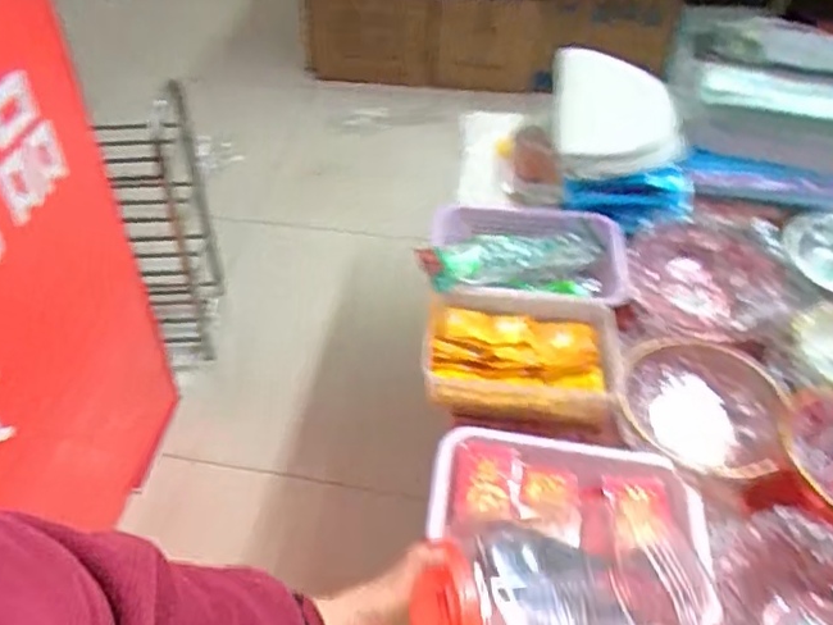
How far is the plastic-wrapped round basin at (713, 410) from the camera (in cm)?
103.8
